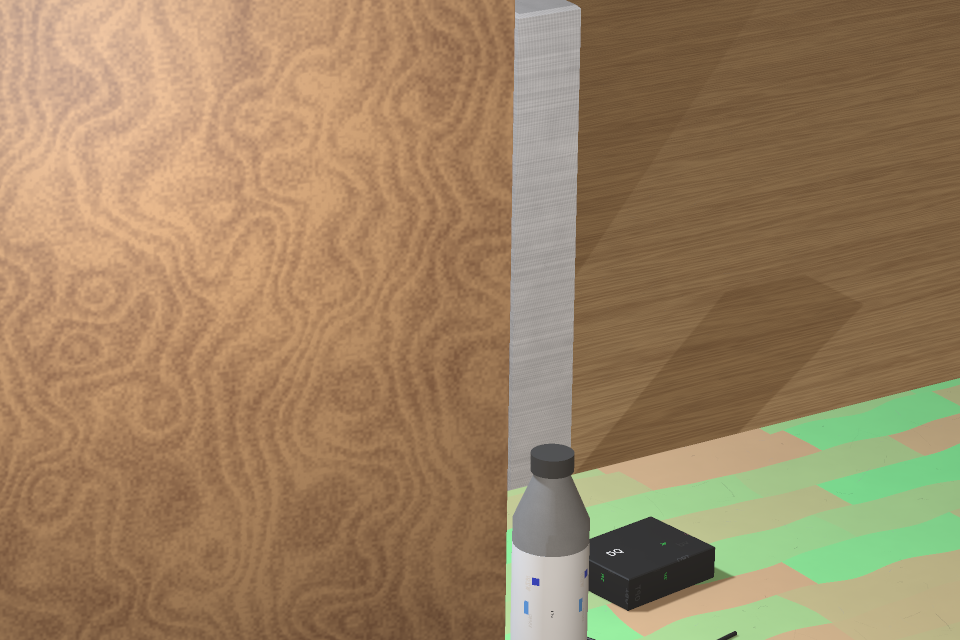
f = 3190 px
### Which is the more faraway one, the bottle located at (550, 552) or pixel (684, 436)?
Pixel (684, 436)

### Find the depth of the box located at (646, 563). (in feet)
7.6 ft

### I'd like the distance from the camera to pixel (557, 511). (in feet)
7.1 ft

### Which is at less depth: pixel (412, 121) or pixel (941, 238)?
Pixel (412, 121)

### Along the viewing direction, how far away is pixel (641, 192)? (in feet)
16.5 ft

### Give the range difference of pixel (884, 535) relative to pixel (258, 22). (in feet)
2.4 ft

### What's the spatial distance between the box located at (646, 563) and the bottle located at (550, 552)? (in feet)
0.6 ft

